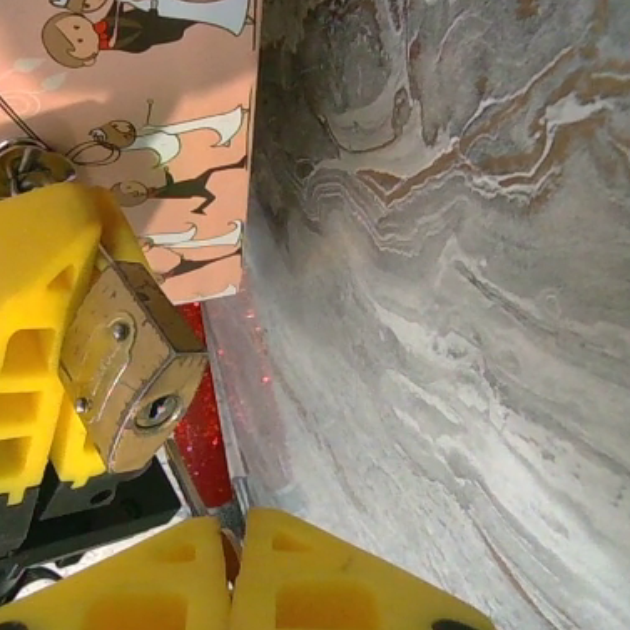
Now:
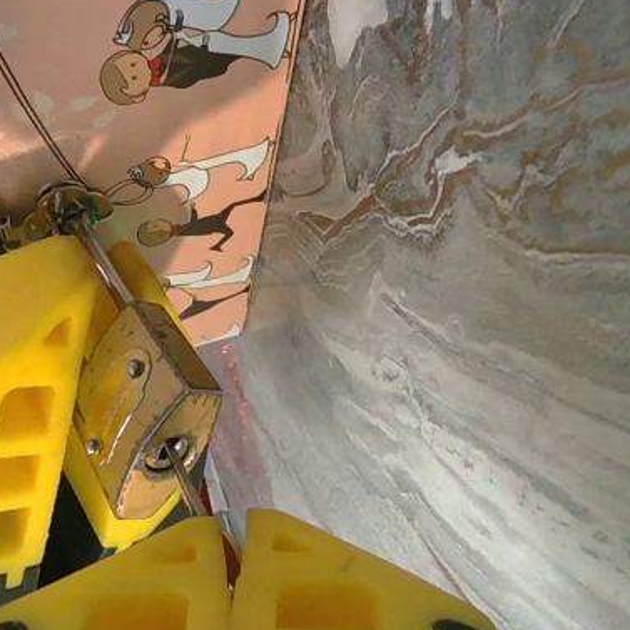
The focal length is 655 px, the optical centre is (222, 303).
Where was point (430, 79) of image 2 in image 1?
[551, 11]
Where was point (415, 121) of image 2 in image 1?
[523, 62]
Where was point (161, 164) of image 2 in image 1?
moved
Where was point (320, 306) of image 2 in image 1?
[374, 273]
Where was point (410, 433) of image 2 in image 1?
[474, 416]
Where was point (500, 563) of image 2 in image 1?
[577, 565]
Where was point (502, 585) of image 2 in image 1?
[576, 589]
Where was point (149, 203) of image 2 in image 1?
moved
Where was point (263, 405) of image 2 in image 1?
[295, 374]
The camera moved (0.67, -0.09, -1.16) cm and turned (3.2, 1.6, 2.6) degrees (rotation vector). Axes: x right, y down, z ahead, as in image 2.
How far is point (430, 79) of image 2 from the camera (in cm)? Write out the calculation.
Same point in image 1: (551, 11)
Lens distortion: small
Corrected for the turn = (551, 11) rotated by (-3.2, -1.6, -2.6) degrees = (509, 44)
Shift in x = 509 - 430 = 79 px
Pixels from centre = 509 - 222 = 287 px
Depth = (focal length * move right - pixels from centre * move ahead) / shift = (655 * 0.67 - 287 * (-1.16)) / 79 = (438.85 - (-332.92)) / 79 = 771.77 / 79 = 9.8 cm
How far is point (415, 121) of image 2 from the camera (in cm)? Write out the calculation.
Same point in image 1: (523, 62)
Lens distortion: small
Corrected for the turn = (523, 62) rotated by (-3.2, -1.6, -2.6) degrees = (486, 93)
Shift in x = 486 - 415 = 71 px
Pixels from centre = 486 - 222 = 264 px
Depth = (focal length * move right - pixels from centre * move ahead) / shift = (655 * 0.67 - 264 * (-1.16)) / 71 = (438.85 - (-306.24)) / 71 = 745.09 / 71 = 10.5 cm
